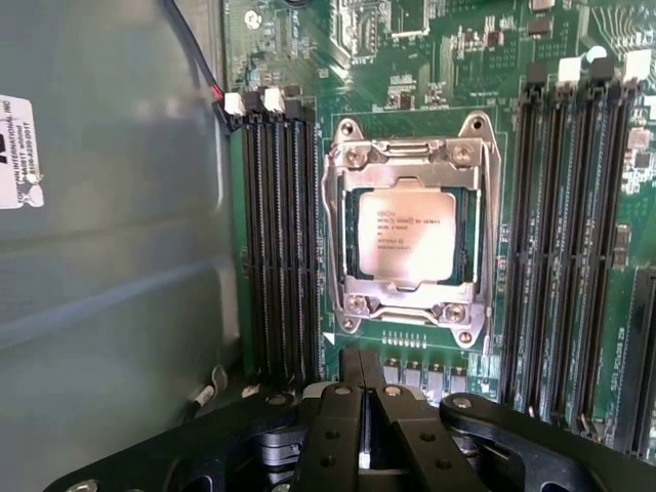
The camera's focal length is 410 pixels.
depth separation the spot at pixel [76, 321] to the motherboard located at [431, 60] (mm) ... 36
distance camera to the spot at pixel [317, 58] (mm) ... 186
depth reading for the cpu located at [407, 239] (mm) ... 180
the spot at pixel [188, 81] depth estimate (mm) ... 180
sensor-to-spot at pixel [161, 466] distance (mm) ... 76
